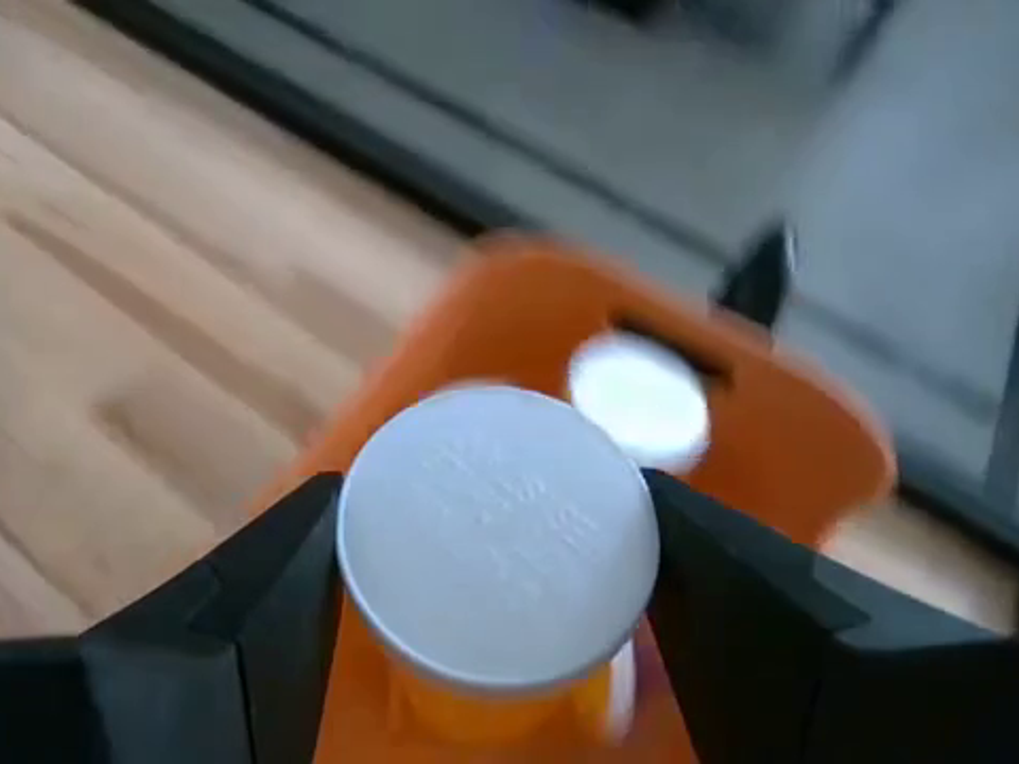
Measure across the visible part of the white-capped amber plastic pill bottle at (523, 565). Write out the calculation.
Physical span ~ 4.1 cm
Opposite edges: (340, 565), (657, 565)
Apparent span = 657 - 340 = 317 px
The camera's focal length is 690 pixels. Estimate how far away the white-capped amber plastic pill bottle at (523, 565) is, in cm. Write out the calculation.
Depth = focal length * physical span / apparent span = 690 * 4.1 / 317 = 8.9 cm
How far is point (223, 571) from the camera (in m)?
0.072
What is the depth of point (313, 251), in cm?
33.3
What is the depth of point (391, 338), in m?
0.312
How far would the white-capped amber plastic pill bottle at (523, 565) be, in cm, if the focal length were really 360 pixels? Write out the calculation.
Depth = focal length * physical span / apparent span = 360 * 4.1 / 317 = 4.7 cm
